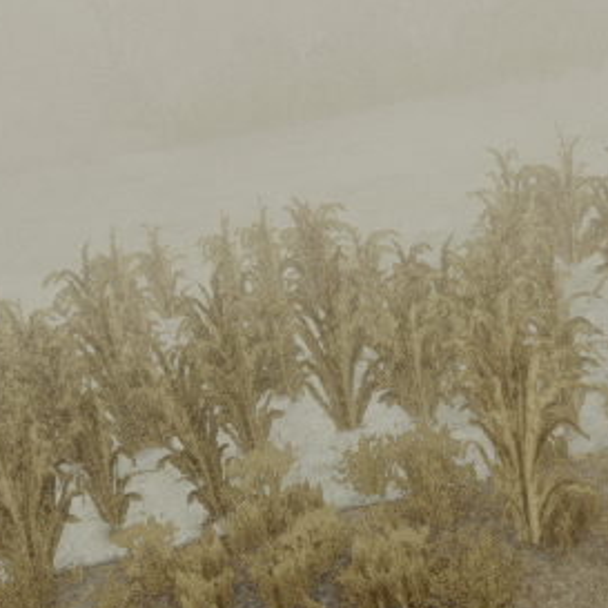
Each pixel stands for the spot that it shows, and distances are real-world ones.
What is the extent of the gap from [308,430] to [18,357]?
11.7 ft

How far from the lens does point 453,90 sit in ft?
86.8

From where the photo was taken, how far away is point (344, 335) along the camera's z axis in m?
7.01

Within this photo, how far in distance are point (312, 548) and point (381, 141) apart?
61.3ft

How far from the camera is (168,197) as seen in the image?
21.5 metres

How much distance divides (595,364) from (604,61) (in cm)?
2293

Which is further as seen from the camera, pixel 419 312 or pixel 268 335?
pixel 268 335

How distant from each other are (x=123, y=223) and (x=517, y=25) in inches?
763

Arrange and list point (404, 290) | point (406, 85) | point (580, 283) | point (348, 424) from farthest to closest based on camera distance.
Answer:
point (406, 85) → point (580, 283) → point (348, 424) → point (404, 290)

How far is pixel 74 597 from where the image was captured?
17.8 feet

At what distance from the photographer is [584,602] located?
470 cm

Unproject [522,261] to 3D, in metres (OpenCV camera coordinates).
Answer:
(2.21, -0.45, 7.77)

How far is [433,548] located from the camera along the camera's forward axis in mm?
5328

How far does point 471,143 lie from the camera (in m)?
19.6

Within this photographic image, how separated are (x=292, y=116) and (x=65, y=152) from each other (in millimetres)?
11083

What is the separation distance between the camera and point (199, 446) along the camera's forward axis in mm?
6408

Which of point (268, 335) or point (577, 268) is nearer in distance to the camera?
point (268, 335)

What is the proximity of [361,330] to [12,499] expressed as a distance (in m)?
4.37

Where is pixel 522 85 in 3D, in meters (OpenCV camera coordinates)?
(7.38, -7.63, 25.86)

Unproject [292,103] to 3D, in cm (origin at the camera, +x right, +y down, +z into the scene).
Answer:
(-58, -778, 2758)

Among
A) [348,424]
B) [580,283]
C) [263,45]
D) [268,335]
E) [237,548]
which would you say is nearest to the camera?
[237,548]

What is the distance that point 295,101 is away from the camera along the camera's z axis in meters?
27.5
